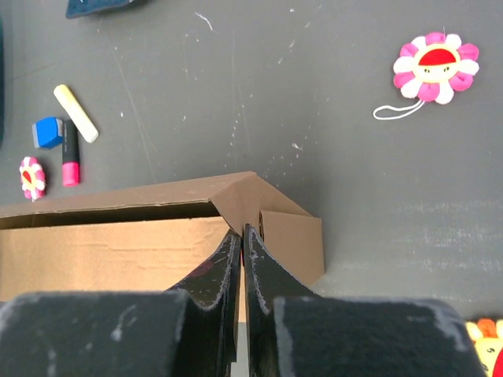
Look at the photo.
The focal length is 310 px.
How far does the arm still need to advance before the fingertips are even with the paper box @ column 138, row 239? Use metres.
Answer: 0.022 metres
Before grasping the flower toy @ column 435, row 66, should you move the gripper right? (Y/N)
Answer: Y
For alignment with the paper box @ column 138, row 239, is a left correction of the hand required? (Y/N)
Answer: Y
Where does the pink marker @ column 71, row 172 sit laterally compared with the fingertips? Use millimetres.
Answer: Left: 273 millimetres
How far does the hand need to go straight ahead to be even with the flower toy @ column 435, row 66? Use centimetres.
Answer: 19.0 centimetres
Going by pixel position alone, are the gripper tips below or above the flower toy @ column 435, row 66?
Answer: Below
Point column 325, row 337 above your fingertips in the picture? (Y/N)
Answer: N
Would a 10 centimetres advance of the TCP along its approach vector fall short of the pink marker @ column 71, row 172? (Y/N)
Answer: Y
